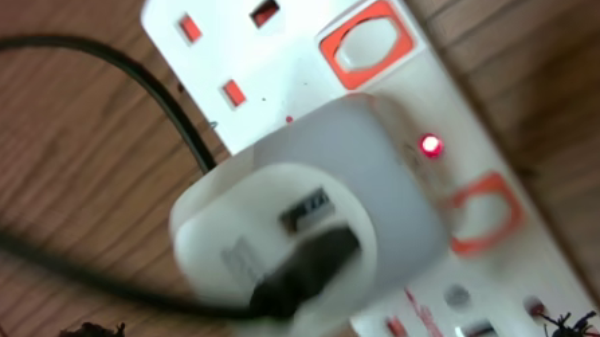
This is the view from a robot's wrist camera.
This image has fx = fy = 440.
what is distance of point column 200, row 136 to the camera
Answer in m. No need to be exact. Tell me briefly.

0.17 m from the camera.

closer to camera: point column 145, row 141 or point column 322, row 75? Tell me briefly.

Point column 322, row 75, by the look of it.

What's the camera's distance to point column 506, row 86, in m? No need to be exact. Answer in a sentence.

Point column 506, row 86 sits about 0.12 m away.

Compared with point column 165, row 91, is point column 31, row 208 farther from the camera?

yes

